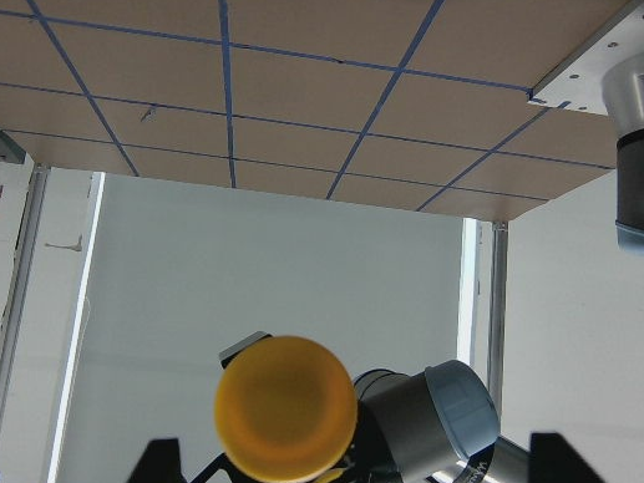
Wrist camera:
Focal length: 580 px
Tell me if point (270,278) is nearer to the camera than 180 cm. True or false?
False
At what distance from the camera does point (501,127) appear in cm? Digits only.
95.2
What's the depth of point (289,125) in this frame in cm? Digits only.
102.0
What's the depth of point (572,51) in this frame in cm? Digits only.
71.4
